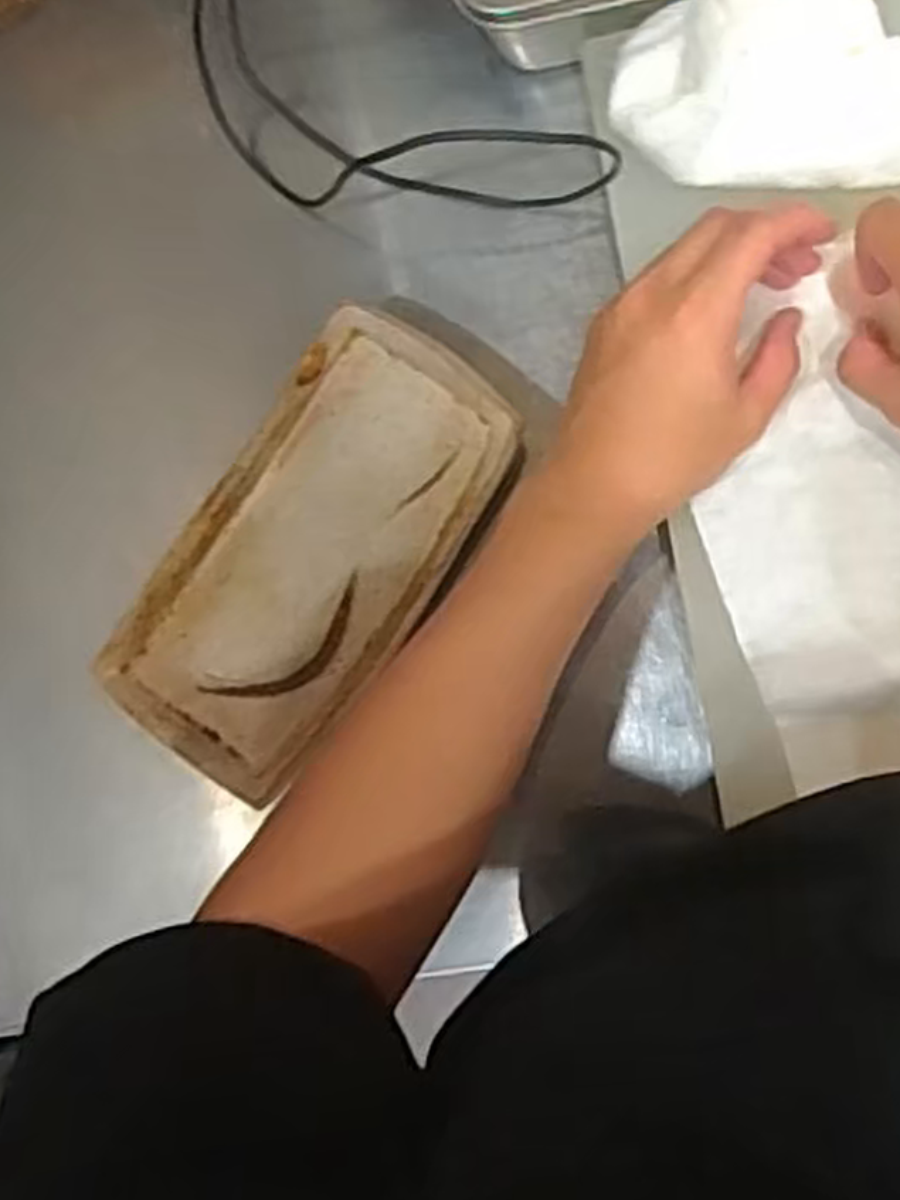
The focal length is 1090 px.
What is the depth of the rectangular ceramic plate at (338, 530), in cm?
49.8
